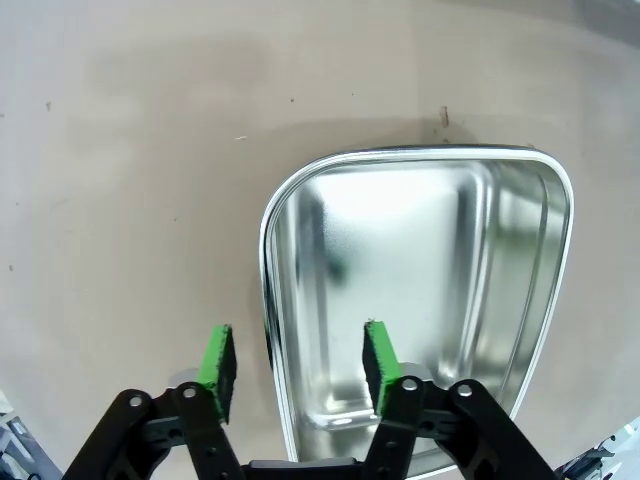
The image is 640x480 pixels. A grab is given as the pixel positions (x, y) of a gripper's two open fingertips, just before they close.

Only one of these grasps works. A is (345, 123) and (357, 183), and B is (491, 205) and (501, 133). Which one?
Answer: A

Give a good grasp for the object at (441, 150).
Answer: [[373, 112], [395, 183]]

